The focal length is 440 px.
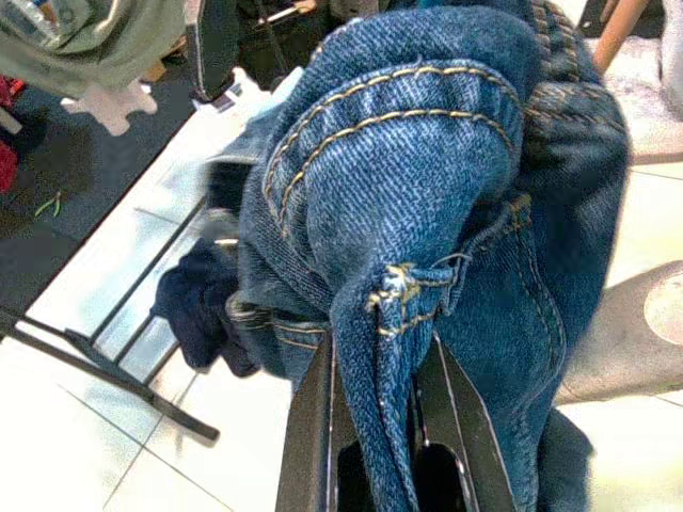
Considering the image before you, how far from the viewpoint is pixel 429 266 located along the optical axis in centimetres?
7.2

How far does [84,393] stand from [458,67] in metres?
1.095

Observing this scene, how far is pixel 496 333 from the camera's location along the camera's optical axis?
4.63 inches

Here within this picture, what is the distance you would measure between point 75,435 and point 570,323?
3.452ft

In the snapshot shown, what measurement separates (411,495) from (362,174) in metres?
0.052

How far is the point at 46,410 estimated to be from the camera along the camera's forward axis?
3.068 feet

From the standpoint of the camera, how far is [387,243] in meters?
0.071

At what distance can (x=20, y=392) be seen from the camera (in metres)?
0.965

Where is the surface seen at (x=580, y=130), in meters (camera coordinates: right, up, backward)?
(0.072, 0.038, -0.132)

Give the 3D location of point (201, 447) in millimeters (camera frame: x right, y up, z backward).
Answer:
(-292, -393, -877)

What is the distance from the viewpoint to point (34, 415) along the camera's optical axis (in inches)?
36.75

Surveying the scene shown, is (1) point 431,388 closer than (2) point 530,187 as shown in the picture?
Yes

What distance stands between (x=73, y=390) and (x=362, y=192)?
1099 millimetres

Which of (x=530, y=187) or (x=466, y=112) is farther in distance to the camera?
(x=530, y=187)

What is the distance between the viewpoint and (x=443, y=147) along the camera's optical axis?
7.6cm

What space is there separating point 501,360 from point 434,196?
0.064 metres

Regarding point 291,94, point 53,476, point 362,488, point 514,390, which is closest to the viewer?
point 362,488

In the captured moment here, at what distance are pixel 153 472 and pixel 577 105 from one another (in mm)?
987

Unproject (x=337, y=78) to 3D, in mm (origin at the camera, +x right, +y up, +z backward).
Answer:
(-1, 33, -81)

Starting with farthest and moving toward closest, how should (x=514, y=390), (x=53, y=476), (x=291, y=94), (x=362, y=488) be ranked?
1. (x=53, y=476)
2. (x=514, y=390)
3. (x=291, y=94)
4. (x=362, y=488)

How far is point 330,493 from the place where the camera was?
0.061 meters

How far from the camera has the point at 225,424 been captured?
2.952ft

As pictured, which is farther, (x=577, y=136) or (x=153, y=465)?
(x=153, y=465)
